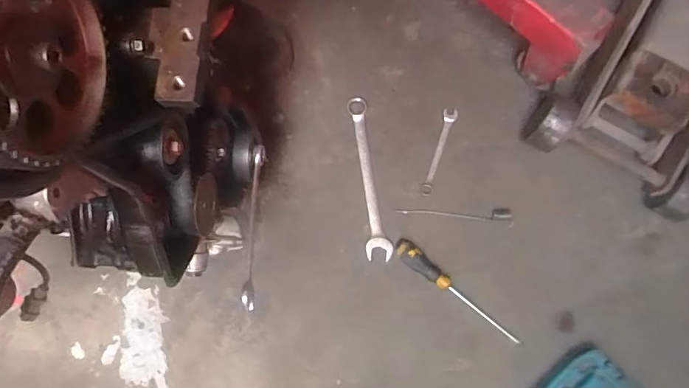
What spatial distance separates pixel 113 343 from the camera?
0.775m

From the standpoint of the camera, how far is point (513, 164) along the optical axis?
0.815 metres

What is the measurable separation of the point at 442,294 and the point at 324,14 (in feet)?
1.803

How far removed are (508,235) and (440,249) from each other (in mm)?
122

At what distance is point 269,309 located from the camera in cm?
79.0

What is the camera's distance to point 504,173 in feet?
2.663

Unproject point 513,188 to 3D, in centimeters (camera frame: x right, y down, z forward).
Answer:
(28.5, -0.9, 80.6)

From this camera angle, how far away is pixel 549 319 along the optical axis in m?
0.785

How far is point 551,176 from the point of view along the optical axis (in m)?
0.801

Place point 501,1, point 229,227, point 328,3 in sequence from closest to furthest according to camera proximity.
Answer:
point 229,227 < point 501,1 < point 328,3

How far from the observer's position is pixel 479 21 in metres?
0.877

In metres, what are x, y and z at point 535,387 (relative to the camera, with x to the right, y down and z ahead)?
(0.303, 0.306, 0.753)

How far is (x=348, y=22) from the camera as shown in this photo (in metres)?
0.889

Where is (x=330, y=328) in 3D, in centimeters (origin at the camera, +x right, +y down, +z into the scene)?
(-2.2, 22.1, 78.0)

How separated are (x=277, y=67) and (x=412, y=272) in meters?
0.429

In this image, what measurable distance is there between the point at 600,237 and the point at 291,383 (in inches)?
22.56

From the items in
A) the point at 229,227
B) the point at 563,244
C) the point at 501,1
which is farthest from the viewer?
the point at 563,244

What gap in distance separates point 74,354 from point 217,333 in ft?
0.761

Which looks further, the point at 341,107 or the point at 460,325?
the point at 341,107

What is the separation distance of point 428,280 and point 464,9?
19.84 inches

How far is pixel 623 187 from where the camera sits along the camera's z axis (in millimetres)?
801

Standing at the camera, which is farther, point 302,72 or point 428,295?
point 302,72

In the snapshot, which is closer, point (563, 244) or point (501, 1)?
point (501, 1)
